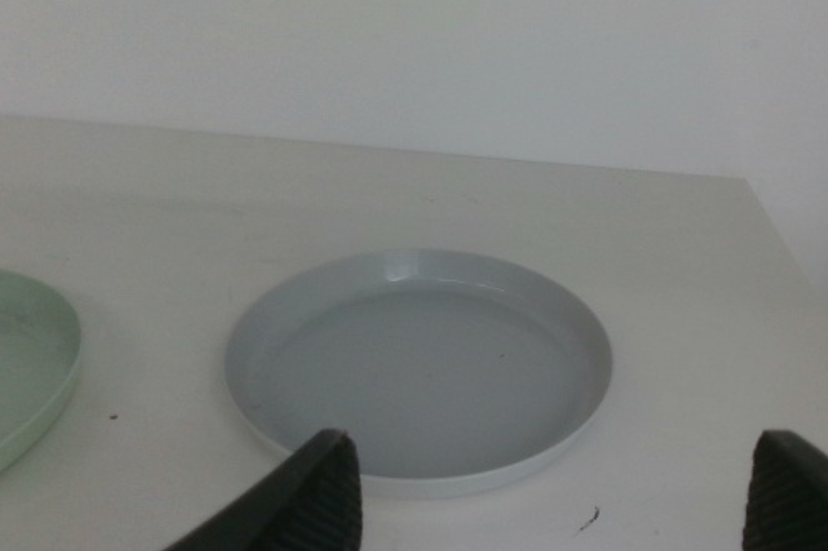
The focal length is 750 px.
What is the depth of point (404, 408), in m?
0.365
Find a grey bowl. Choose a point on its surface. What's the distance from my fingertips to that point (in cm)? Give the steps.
Where the fingertips would meet: pixel (561, 478), depth ~ 11.9 cm
Grey bowl: pixel (418, 363), depth ~ 39.4 cm
Ahead = object depth - fingertip depth = 39.4 - 11.9 = 27.5 cm
Right of the fingertips ~ -6.0 cm
Down from the fingertips ~ 1.3 cm
Straight-line distance = sqrt(ahead**2 + right**2 + down**2) = sqrt(27.5**2 + (-6.0)**2 + 1.3**2) = 28.2 cm
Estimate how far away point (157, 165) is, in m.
0.575
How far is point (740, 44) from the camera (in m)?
0.596
